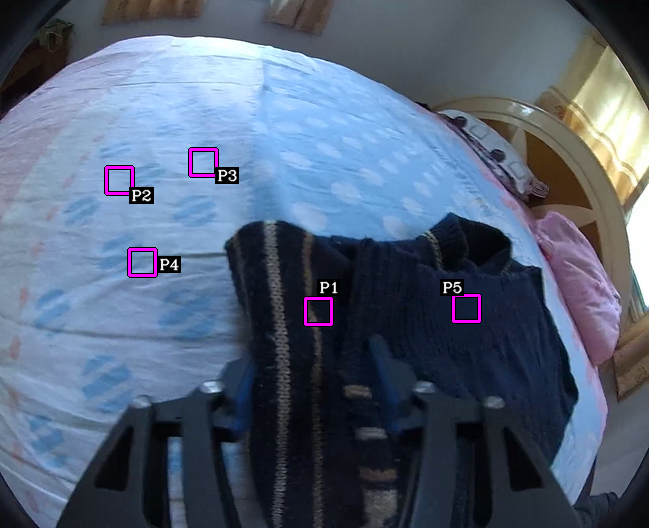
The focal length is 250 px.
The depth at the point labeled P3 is 160 mm.
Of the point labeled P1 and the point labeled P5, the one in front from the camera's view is the point labeled P1.
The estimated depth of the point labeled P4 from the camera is 107 mm.
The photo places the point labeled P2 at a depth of 121 mm.
